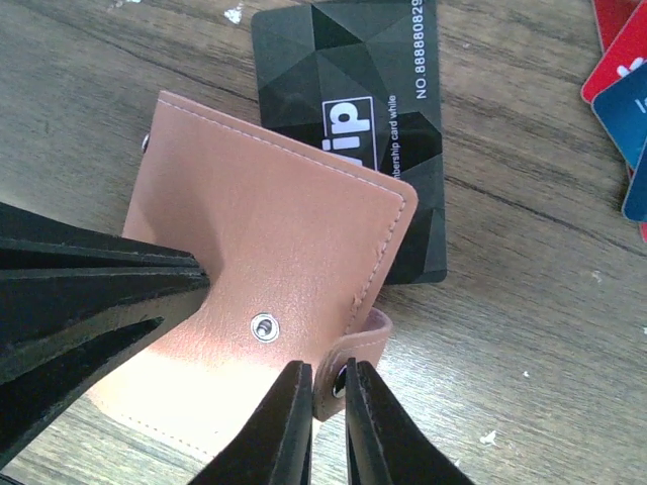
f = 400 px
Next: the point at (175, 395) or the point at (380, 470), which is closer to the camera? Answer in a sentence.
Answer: The nearer to the camera, of the point at (175, 395) and the point at (380, 470), is the point at (380, 470).
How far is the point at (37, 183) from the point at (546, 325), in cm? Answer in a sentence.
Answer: The direct distance between the point at (37, 183) and the point at (546, 325) works out to 17.7 cm.
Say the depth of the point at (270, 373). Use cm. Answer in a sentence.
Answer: The z-distance from the camera to the point at (270, 373) is 11.4 cm.
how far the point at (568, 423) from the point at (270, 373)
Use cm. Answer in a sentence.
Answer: The estimated distance from the point at (270, 373) to the point at (568, 423) is 9.7 cm.
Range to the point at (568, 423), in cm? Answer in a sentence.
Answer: In this image, the depth of the point at (568, 423) is roughly 12.5 cm.
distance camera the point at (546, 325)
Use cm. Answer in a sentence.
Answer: The point at (546, 325) is at a depth of 12.0 cm.
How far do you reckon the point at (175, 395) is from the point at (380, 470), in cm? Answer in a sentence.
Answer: Between the point at (175, 395) and the point at (380, 470), the distance is 8.6 cm.
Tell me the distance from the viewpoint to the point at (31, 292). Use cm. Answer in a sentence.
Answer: From the viewpoint of this photo, the point at (31, 292) is 6.7 cm away.
